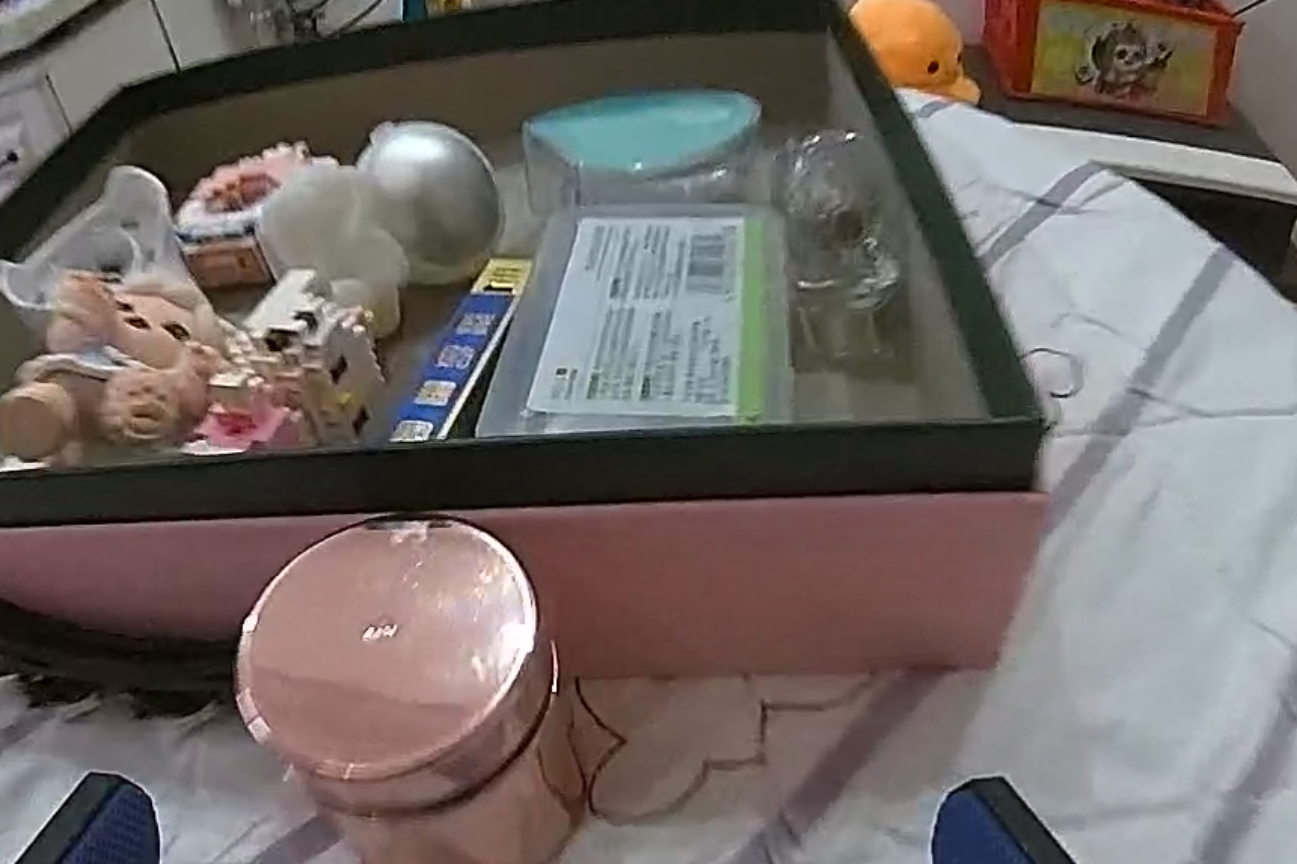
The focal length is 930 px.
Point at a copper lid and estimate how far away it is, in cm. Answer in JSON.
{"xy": [392, 664], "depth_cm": 12.5}
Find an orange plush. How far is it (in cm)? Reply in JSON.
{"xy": [920, 52], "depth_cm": 89.7}
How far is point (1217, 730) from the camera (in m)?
0.137
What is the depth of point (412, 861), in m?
0.137
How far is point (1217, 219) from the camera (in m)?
0.847
